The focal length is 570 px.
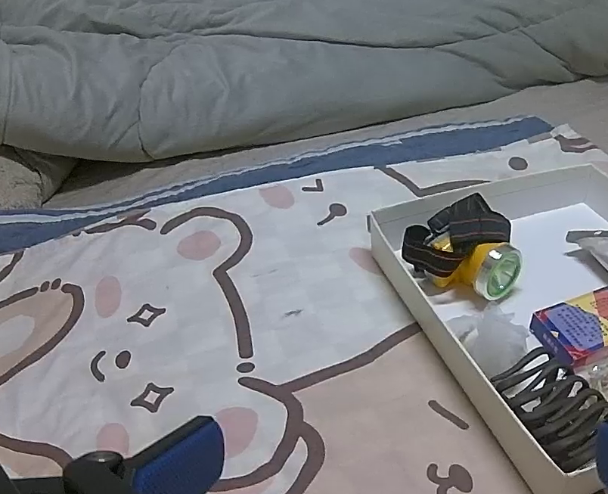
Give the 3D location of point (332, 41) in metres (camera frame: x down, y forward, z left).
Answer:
(-0.307, 0.810, -0.034)

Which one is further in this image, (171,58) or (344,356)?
(171,58)

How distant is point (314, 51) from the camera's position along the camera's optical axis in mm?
798

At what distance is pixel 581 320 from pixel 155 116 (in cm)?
58.7

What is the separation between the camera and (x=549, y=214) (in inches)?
22.79

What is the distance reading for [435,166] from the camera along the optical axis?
26.16 inches

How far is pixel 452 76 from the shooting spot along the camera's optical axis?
83.0 centimetres

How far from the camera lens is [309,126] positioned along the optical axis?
79.4cm

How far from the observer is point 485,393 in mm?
358

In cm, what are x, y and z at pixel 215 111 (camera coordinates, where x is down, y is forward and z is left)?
(-18.5, 75.6, 12.5)

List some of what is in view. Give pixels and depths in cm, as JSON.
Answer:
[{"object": "colourful card box", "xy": [592, 324], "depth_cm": 41.3}, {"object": "grey duvet", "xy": [298, 40], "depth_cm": 80.8}, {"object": "bear-print cloth", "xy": [107, 343], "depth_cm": 49.0}, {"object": "yellow headlamp", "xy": [476, 257], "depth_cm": 46.6}, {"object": "white shallow box", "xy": [543, 237], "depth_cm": 54.7}]

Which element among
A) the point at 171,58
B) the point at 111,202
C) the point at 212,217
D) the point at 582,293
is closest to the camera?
the point at 582,293

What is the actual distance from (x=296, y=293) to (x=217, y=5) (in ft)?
1.88

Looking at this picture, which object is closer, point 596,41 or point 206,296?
point 206,296

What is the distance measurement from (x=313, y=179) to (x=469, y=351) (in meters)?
0.31

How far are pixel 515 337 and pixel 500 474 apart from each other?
100mm

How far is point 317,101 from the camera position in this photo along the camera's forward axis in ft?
2.57

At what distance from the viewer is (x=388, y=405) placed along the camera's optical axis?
1.321 feet
